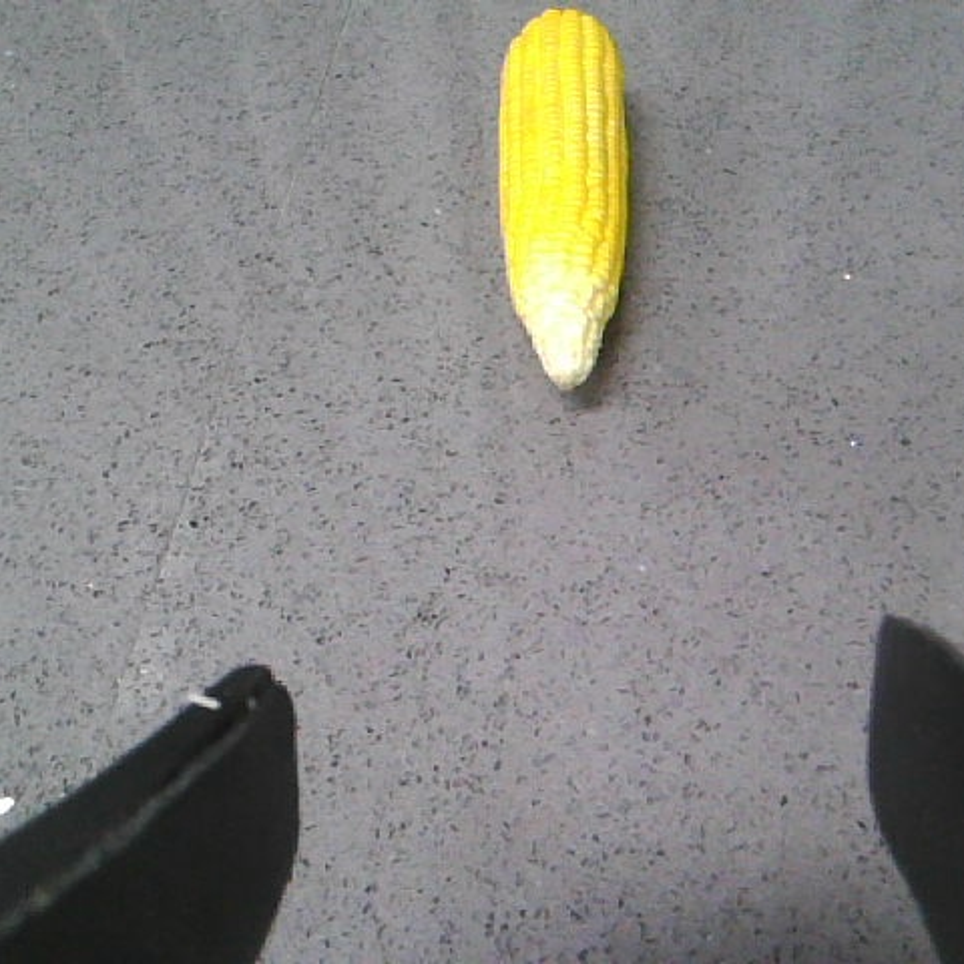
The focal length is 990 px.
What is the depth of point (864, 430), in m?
0.338
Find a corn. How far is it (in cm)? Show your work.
Pixel: (565, 151)
Endpoints: (501, 199), (627, 199)
Size in the image = 627 - 501 = 126 px
Real size ~ 4.6 cm
Depth = focal length * real size / size in the image = 990 * 4.6 / 126 = 36.1 cm
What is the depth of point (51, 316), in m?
0.370
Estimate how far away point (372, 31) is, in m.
0.485
